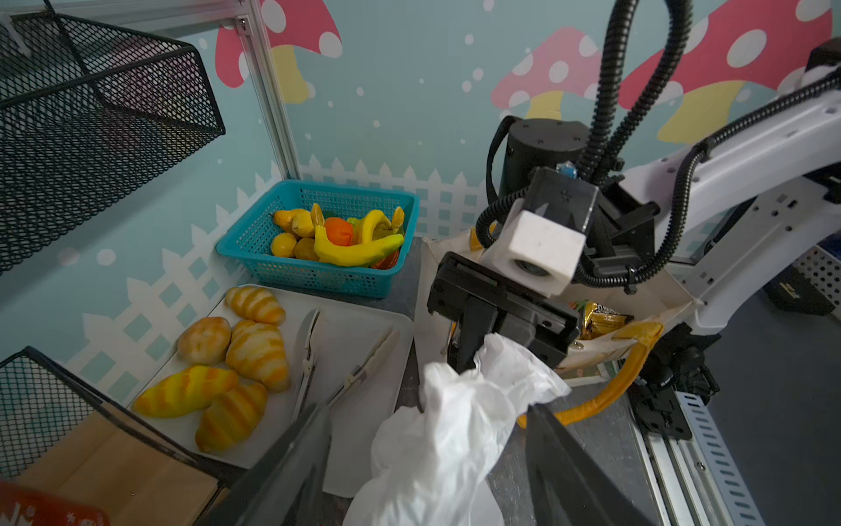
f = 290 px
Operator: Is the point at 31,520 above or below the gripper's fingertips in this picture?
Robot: below
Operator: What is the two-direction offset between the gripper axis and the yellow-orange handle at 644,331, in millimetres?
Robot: 238 mm right, 124 mm down
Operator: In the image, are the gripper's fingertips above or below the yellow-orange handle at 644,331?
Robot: below
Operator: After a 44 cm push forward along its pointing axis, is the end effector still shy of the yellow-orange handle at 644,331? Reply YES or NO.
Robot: NO
